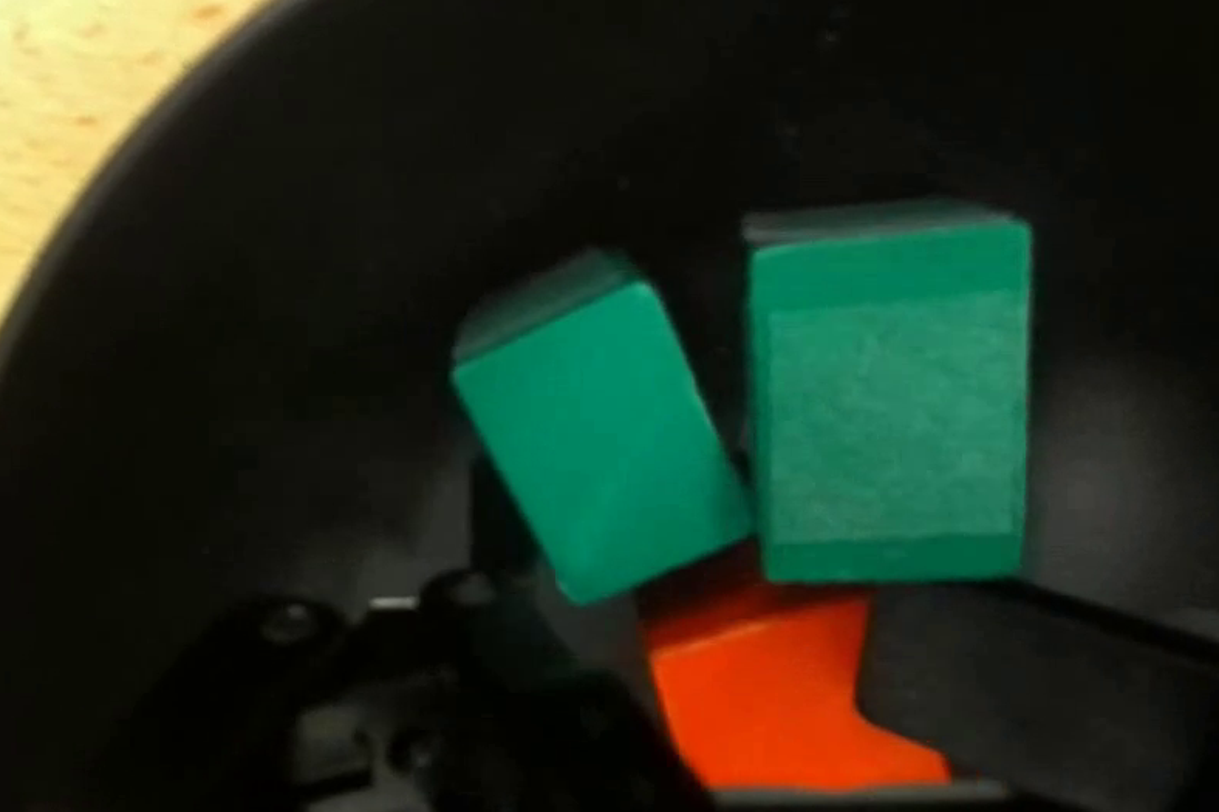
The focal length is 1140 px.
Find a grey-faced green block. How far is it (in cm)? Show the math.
Pixel: (577, 392)
Edges: (499, 471), (694, 383)
Size in pixels = √((694 − 499)² + (471 − 383)²) = 214 px
True size ≈ 2.5 cm
Distance = focal length × true size / size in pixels = 1140 × 2.5 / 214 = 13.3 cm
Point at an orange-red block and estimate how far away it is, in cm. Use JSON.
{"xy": [757, 642], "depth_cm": 14.1}
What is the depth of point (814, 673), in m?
0.14
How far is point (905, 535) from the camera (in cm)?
12.5
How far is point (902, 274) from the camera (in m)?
0.12
